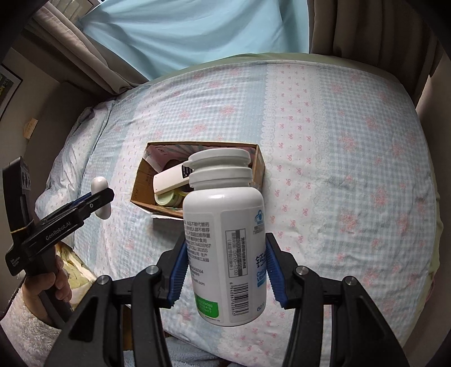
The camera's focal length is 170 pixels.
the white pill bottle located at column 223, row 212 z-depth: 8.7 centimetres
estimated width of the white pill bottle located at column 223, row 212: 4.6 centimetres
